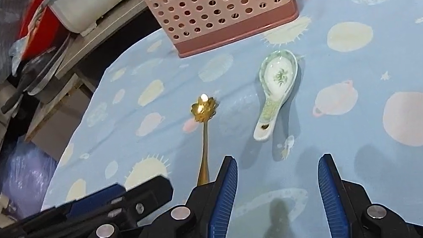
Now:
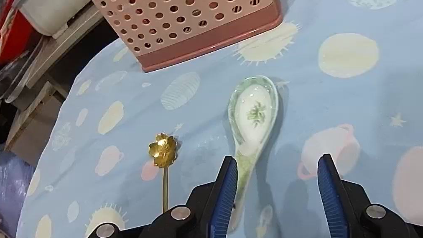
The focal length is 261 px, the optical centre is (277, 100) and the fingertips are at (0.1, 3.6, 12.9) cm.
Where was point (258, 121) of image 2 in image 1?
[282, 81]
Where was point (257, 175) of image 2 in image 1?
[281, 115]
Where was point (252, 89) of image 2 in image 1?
[278, 59]
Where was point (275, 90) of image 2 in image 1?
[295, 59]
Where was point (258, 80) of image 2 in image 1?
[282, 53]
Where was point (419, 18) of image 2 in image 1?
[407, 9]
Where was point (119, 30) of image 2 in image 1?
[162, 20]
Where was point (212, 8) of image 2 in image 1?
[243, 3]
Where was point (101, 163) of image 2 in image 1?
[142, 127]
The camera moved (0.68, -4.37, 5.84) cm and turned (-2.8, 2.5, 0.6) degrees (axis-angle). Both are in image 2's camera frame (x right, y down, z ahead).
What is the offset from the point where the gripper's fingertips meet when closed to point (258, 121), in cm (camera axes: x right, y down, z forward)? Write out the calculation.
Match in image 1: (282, 81)
Lens distortion: small
Corrected for the turn = (282, 81) rotated by (2.8, -2.5, -0.6) degrees = (270, 68)
Disparity in y = 68 - 121 = -53 px
Pixels from centre = 68 - 100 = -32 px
Depth = (focal length * move down - pixels from centre * move ahead) / disparity = (261 * (-4.37) - (-32) * 5.84) / (-53) = (-1140.57 - (-186.88)) / (-53) = -953.69 / (-53) = 18.0 cm
Right of the camera = (x - centre x) * depth / focal length = (258 - 277) * 18.0 / 261 = -1.3 cm
Down from the camera = (y - centre y) * depth / focal length = (121 - 100) * 18.0 / 261 = 1.4 cm
From the fingertips = (right, down, depth) - fingertips = (-1.3, 1.4, 18.0) - (0.1, 3.6, 12.9) = (-1.4, -2.2, 5.1) cm
Would closing now pinch that exact spot? no
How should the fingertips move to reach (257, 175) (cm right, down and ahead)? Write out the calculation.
Match in image 1: (281, 115)
Lens distortion: small
Corrected for the turn = (281, 115) rotated by (2.8, -2.5, -0.6) degrees = (270, 102)
Disparity in y = 102 - 175 = -73 px
Pixels from centre = 102 - 100 = 2 px
Depth = (focal length * move down - pixels from centre * move ahead) / disparity = (261 * (-4.37) - 2 * 5.84) / (-73) = (-1140.57 - 11.68) / (-73) = -1152.25 / (-73) = 15.8 cm
Right of the camera ≈ -1.3 cm
Down from the camera ≈ 4.7 cm
From the fingertips = (right, down, depth) - fingertips = (-1.3, 4.7, 15.8) - (0.1, 3.6, 12.9) = (-1.4, 1.1, 2.9) cm
Would closing now pinch that exact spot? no
